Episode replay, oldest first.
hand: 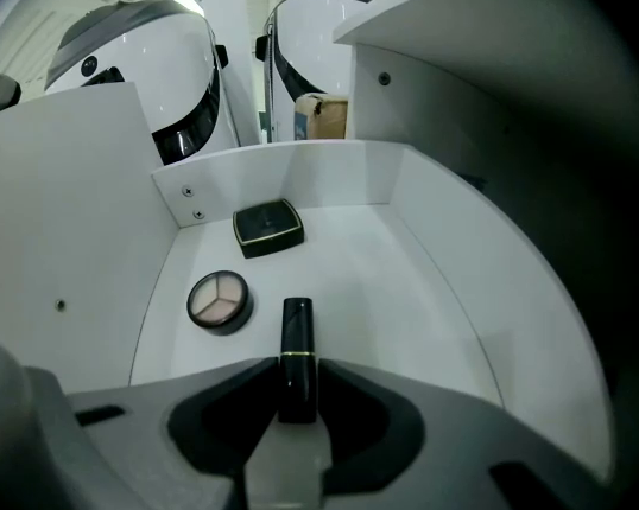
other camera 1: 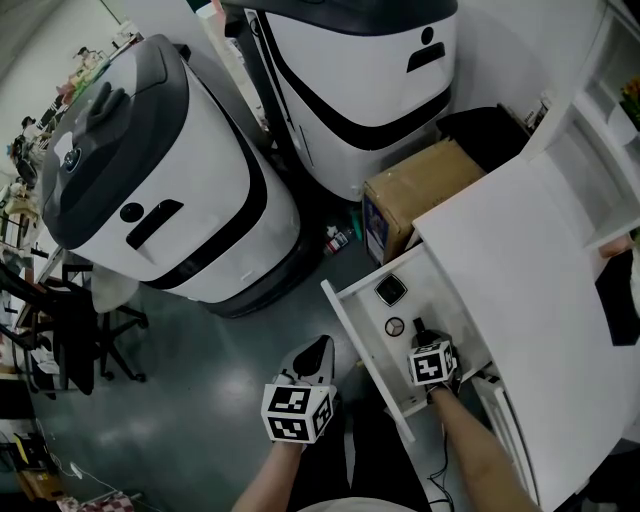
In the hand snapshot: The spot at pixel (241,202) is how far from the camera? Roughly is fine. 19 centimetres
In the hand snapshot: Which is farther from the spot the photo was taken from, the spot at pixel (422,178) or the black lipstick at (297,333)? the spot at pixel (422,178)
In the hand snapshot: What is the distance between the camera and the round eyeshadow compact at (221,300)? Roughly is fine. 12 centimetres
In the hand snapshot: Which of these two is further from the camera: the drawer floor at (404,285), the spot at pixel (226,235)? the spot at pixel (226,235)
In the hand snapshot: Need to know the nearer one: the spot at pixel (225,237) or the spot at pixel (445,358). the spot at pixel (445,358)
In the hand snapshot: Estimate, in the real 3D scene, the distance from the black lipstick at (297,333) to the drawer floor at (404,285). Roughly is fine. 10 centimetres
